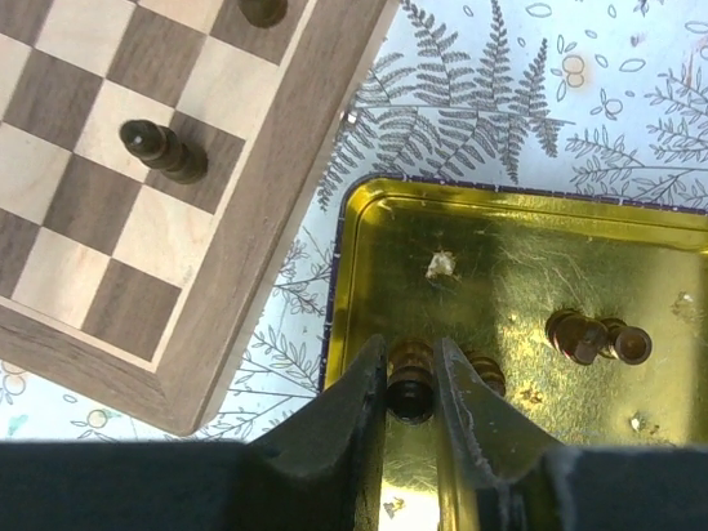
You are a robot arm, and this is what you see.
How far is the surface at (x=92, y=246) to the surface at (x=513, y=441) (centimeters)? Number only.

19.4

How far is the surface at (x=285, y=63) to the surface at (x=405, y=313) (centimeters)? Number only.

10.8

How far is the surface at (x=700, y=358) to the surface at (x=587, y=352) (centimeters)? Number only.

6.9

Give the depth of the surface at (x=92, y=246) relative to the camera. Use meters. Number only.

0.224

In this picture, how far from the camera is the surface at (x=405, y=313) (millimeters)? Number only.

229

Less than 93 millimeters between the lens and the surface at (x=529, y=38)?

no

